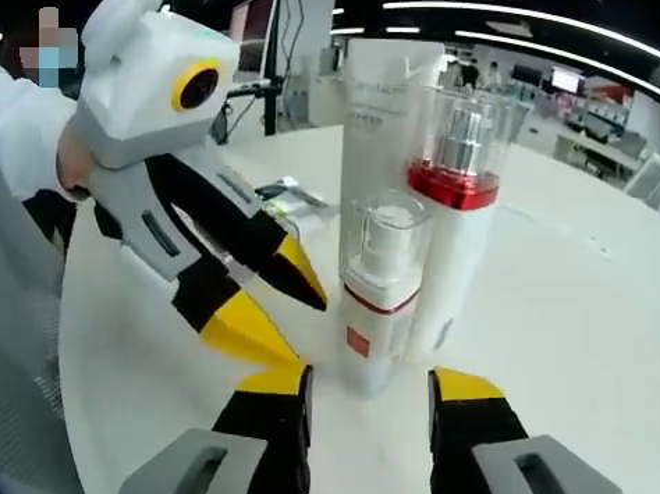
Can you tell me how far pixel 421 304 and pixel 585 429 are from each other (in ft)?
0.532

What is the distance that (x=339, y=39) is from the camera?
4.314 m

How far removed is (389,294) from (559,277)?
0.265 metres

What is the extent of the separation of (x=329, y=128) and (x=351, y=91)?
0.641m

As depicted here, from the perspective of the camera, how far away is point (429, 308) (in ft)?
0.490

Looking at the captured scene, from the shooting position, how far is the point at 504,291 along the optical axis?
0.790 ft

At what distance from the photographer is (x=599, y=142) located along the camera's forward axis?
179.7 cm

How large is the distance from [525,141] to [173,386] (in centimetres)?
237.5

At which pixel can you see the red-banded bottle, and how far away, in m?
(453, 220), 0.119 m

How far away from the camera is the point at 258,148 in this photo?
588 millimetres

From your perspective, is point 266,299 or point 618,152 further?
point 618,152

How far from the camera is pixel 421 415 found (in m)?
0.152

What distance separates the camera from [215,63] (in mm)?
105

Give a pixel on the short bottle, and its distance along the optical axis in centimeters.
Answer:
(379, 290), 11.6 centimeters

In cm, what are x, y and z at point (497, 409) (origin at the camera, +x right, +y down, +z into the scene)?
(5.0, 5.2, 7.1)

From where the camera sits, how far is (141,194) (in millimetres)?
115

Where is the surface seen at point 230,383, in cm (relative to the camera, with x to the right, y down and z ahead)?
(-6.7, 8.9, 17.0)

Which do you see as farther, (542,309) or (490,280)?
(490,280)

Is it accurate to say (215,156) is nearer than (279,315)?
Yes
